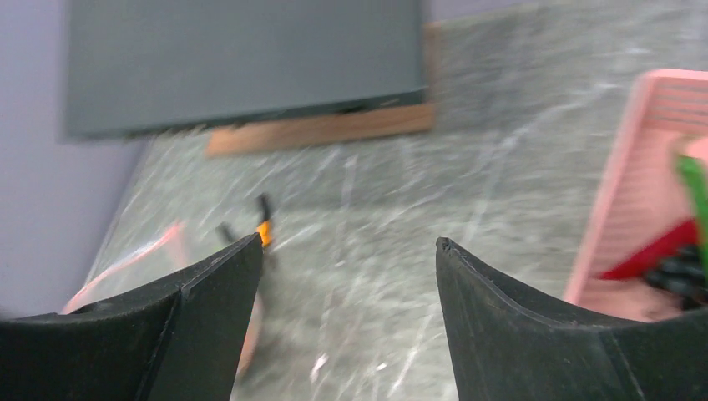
[request] how far away is point (618, 89) from the camera in this shot
In mm, please. Say it as you would aloud.
[reply] Four hundred sixty-four millimetres.
[request] Point (274, 57) vs point (217, 282): is the first one farther from the camera? (Y/N)
[reply] Y.
[request] Is the camera more than 160 millimetres away from point (297, 64)? (Y/N)
[reply] Y.
[request] is point (465, 382) behind point (556, 72) depth-wise
(Y/N)
[reply] N.
[request] how far away is point (277, 132) from the camera in this shot
In mm, please. Say it as you would aloud.
[reply] Six hundred fifty-one millimetres.
